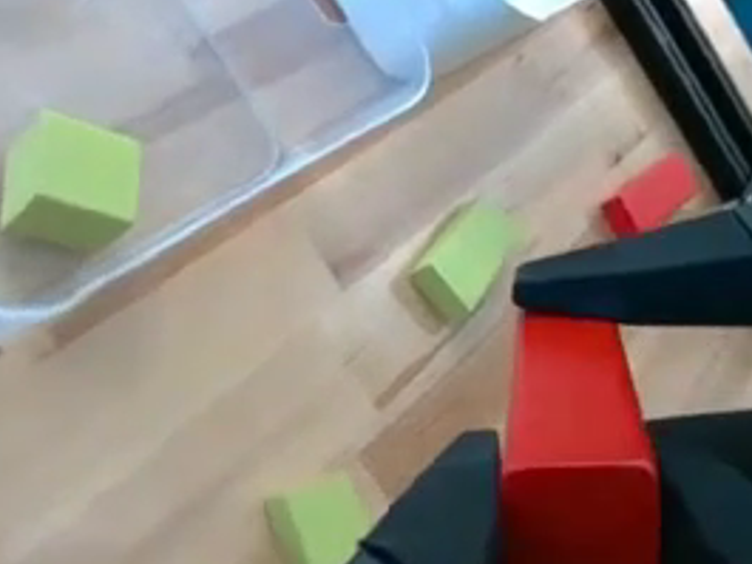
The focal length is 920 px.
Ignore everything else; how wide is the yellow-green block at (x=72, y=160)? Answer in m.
0.039 meters.
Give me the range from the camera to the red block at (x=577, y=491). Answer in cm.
8.7 centimeters.
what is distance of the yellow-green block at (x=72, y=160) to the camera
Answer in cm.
27.3 centimeters.
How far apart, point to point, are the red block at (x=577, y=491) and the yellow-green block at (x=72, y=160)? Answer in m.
0.237 meters.
